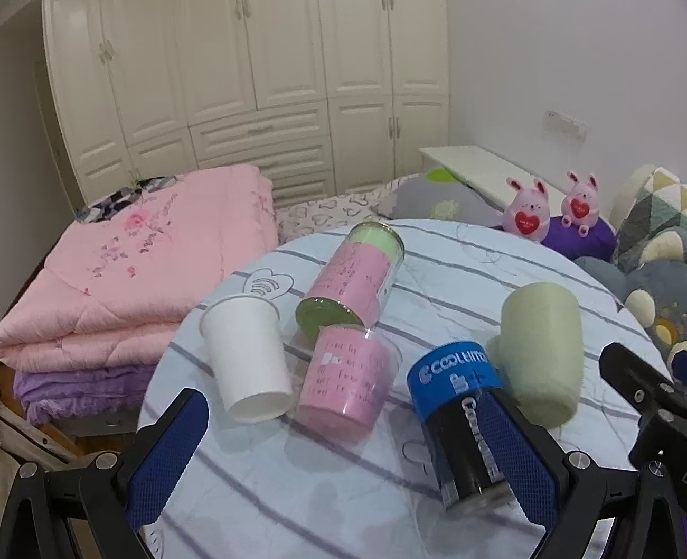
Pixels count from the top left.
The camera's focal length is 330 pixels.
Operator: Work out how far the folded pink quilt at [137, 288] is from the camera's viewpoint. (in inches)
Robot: 25.8 in.
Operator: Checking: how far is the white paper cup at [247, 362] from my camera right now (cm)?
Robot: 22.0 cm from the camera.
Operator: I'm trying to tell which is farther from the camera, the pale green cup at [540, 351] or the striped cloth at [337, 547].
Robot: The pale green cup, I'd say.
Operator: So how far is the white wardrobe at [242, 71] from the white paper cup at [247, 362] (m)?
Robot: It comes to 1.731 m.
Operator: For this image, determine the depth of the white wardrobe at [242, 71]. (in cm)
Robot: Depth: 141.3 cm.
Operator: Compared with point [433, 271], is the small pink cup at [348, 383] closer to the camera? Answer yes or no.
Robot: Yes.
